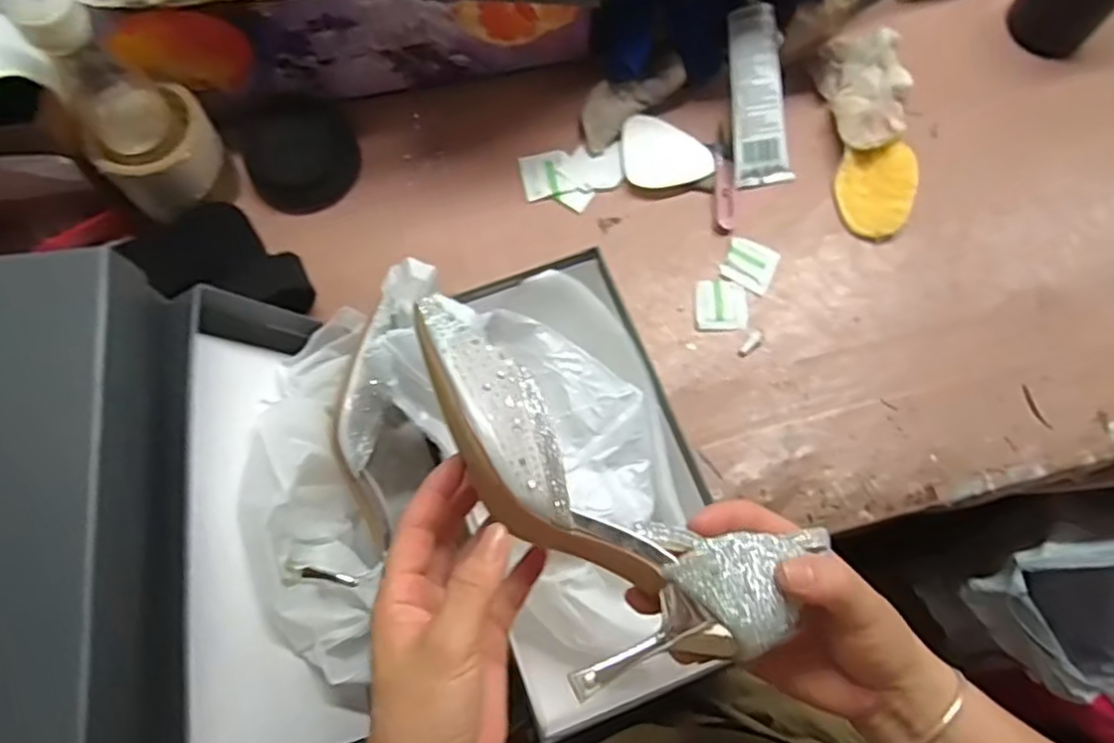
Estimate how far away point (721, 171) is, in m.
0.60
